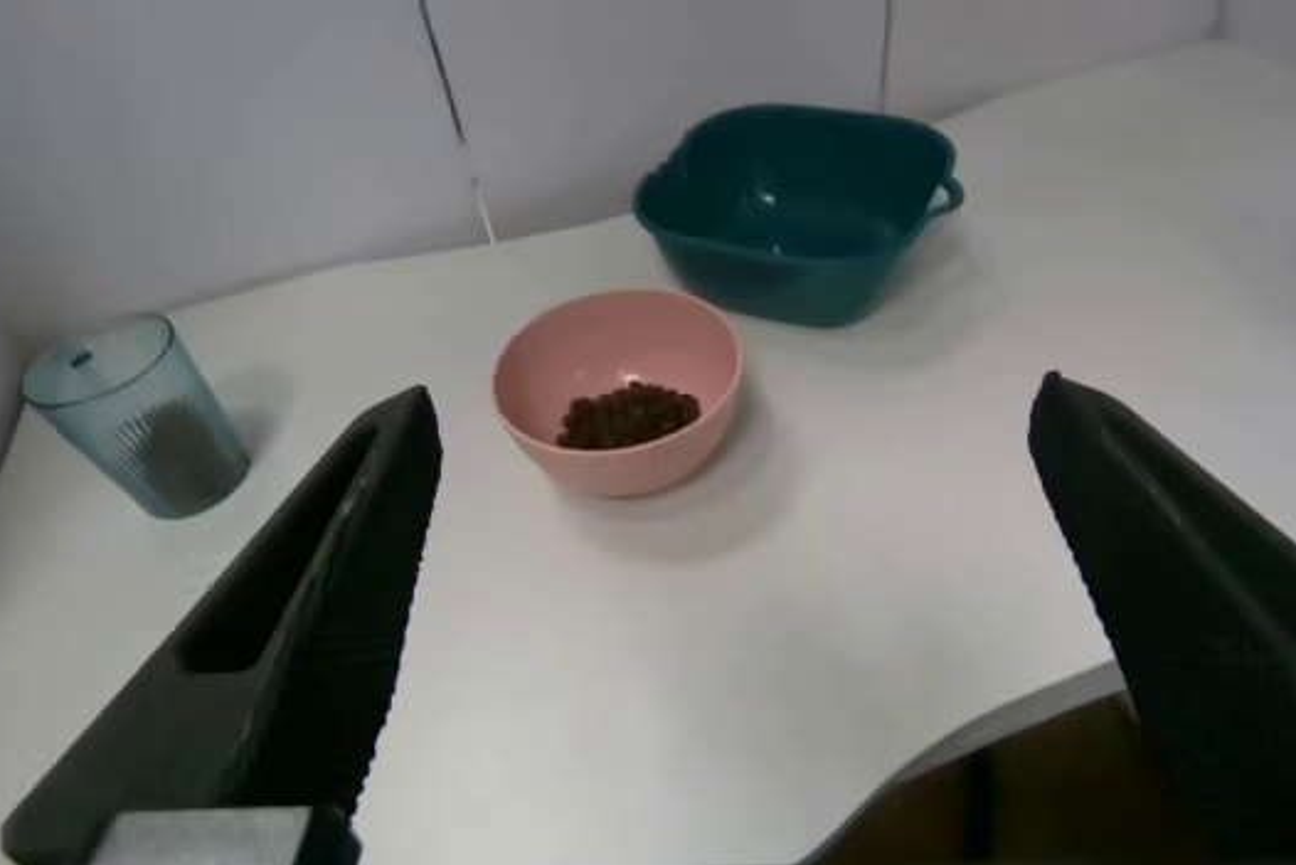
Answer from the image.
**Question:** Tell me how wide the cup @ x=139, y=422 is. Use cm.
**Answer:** 7.8 cm

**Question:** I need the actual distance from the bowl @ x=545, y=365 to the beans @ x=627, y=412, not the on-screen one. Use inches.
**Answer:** 2.4 in

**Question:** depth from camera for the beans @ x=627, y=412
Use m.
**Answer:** 0.489 m

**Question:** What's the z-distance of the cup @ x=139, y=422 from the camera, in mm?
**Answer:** 448 mm

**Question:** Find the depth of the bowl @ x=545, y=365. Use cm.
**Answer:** 50.1 cm

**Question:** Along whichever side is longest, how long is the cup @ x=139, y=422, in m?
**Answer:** 0.130 m

